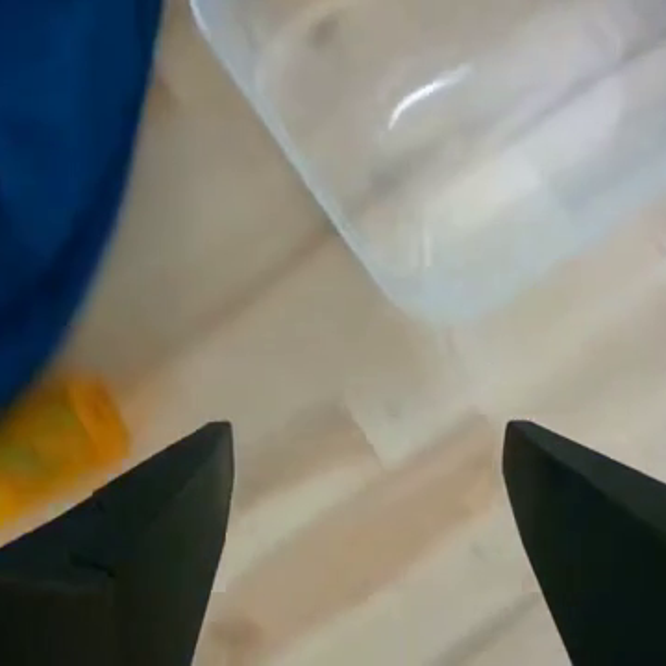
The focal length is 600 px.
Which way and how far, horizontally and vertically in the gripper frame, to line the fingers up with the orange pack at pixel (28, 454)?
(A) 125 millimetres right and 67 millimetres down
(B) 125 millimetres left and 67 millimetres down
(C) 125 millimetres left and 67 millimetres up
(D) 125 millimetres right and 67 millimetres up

B

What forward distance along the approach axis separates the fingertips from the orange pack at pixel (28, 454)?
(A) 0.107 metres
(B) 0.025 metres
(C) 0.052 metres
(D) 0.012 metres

A

